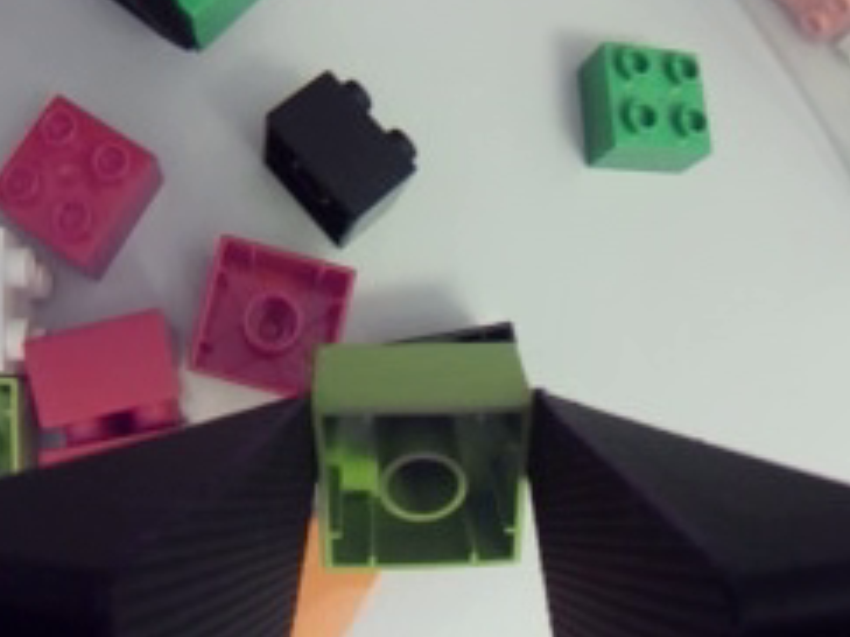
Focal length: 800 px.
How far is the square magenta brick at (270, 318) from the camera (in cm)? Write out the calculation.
Actual size: about 3.2 cm
Opposite edges: (203, 301), (338, 335)
Size in pixels = sqrt((338 - 203)^2 + (335 - 301)^2) = 139 px
Depth = focal length * actual size / size in pixels = 800 * 3.2 / 139 = 18.4 cm
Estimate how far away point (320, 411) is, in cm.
10.5
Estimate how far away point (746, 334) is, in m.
0.22
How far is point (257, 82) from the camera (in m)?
0.21
